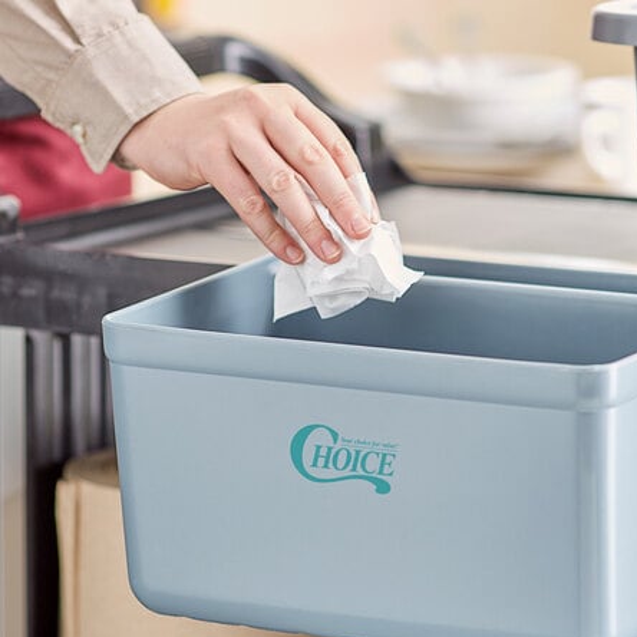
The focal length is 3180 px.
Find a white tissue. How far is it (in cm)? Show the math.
Pixel: (349, 270)
Opposite edges: (274, 304), (399, 237)
Apparent size = sqrt((399 - 274)^2 + (304 - 237)^2) = 142 px
Real size ≈ 8.1 cm
Distance = focal length * real size / apparent size = 3180 * 8.1 / 142 = 181.4 cm
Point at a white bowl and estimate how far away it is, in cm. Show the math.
Pixel: (487, 99)
Opposite edges: (398, 95), (578, 102)
Apparent size = sqrt((578 - 398)^2 + (102 - 95)^2) = 180 px
Real size ≈ 18.4 cm
Distance = focal length * real size / apparent size = 3180 * 18.4 / 180 = 325.1 cm
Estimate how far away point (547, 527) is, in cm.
173.6
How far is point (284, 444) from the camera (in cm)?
179.2
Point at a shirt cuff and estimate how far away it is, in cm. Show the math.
Pixel: (116, 88)
Opposite edges: (66, 132), (168, 42)
Apparent size = sqrt((168 - 66)^2 + (132 - 42)^2) = 136 px
Real size ≈ 8.4 cm
Distance = focal length * real size / apparent size = 3180 * 8.4 / 136 = 196.4 cm
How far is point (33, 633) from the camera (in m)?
2.159
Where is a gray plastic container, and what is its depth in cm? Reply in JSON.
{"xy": [442, 455], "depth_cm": 175.2}
